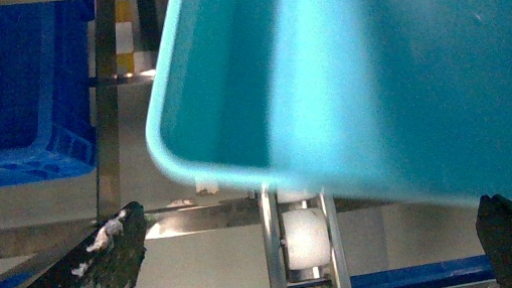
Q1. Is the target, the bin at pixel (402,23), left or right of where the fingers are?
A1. Looks like right.

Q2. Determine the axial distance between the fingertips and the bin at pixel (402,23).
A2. Close to 16.6 cm.

